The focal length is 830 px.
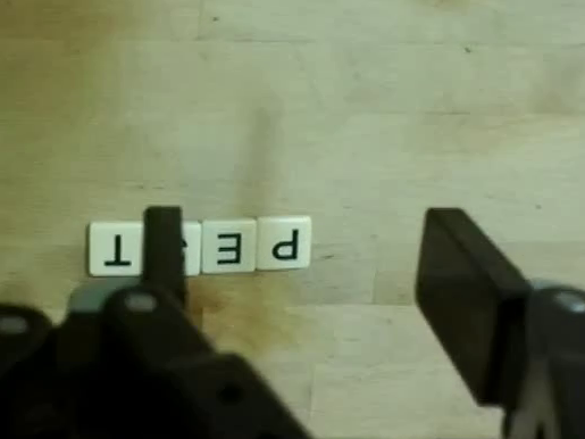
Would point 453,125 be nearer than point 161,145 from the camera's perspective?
No

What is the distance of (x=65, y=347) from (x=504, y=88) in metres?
0.211

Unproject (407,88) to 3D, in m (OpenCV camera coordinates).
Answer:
(0.037, -0.044, 0.283)

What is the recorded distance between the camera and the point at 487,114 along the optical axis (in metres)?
0.293

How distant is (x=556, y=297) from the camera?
136 millimetres

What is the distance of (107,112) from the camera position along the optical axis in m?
0.261

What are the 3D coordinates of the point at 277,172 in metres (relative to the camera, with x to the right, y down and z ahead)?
(-0.006, -0.016, 0.283)

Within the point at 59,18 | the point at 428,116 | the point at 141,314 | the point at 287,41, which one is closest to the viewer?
the point at 141,314

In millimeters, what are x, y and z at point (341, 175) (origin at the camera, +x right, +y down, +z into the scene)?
(16, -15, 288)

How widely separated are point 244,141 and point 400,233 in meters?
0.066

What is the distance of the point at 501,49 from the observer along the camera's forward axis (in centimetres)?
28.6

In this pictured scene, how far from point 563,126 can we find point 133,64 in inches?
5.82

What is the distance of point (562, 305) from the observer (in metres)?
0.134

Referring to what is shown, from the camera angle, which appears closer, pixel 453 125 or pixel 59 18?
pixel 59 18

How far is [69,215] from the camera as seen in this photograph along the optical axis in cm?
27.0

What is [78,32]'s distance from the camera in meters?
0.250

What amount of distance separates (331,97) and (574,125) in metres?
0.085

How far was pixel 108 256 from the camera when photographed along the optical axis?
0.275 m

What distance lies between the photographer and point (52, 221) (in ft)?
0.884

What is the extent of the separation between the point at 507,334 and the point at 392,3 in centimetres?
15.7

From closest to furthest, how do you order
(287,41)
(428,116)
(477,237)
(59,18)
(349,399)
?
(477,237) → (59,18) → (287,41) → (428,116) → (349,399)

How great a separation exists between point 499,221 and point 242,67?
108 mm
